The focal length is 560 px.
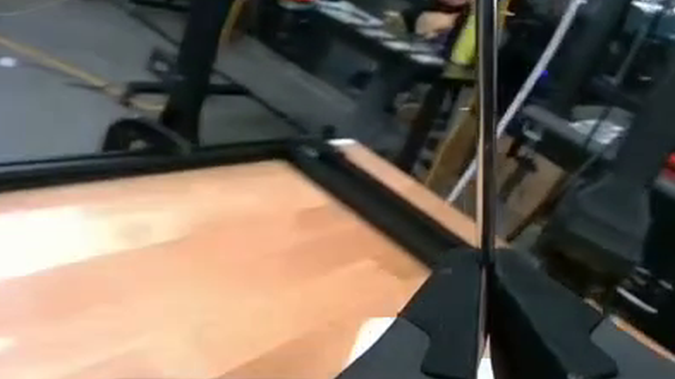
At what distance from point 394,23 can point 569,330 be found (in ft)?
8.723

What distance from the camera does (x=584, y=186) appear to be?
485 millimetres

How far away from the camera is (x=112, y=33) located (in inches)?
149.52

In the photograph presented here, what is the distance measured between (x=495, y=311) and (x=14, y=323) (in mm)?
375

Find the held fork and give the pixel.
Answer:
(488, 71)

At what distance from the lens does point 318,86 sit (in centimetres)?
410.6

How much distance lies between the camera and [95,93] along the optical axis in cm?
297.4

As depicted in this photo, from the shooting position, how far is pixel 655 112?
0.452 meters

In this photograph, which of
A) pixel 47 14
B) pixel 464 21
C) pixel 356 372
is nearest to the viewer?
pixel 356 372

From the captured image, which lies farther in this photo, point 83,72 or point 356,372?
point 83,72

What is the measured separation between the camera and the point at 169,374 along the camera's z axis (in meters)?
0.380

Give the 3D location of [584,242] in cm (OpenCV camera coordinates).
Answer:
(22.1, 4.8, 47.4)

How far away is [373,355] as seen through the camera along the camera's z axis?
2.55 inches

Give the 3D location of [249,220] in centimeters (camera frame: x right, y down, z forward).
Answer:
(-8.6, 3.1, 57.9)

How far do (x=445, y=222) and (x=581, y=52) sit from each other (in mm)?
391

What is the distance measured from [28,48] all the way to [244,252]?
3.114 metres

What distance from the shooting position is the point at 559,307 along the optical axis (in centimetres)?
7.4

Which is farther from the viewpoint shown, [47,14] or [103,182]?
[47,14]
